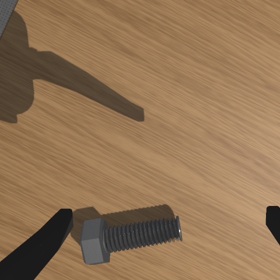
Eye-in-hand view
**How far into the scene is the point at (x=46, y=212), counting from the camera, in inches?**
10.4

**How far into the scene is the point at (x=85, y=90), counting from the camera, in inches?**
9.8

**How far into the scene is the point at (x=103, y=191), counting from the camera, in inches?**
10.2

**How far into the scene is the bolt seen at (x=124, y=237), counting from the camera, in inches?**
9.3

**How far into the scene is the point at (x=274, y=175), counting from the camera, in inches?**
9.7

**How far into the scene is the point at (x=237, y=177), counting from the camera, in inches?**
9.8

